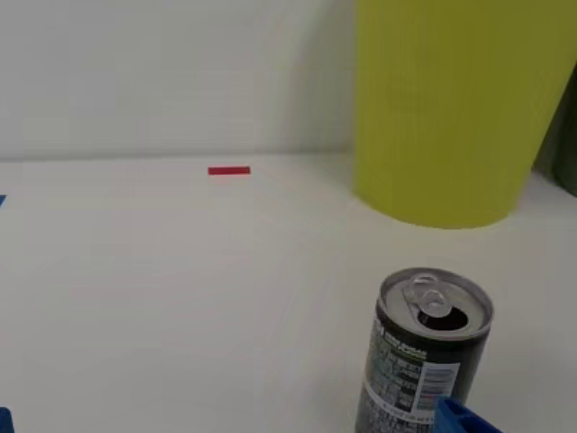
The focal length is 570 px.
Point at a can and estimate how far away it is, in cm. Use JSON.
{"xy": [420, 371], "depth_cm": 25.8}
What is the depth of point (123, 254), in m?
0.487
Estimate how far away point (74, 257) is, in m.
0.484
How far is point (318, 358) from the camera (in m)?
0.377
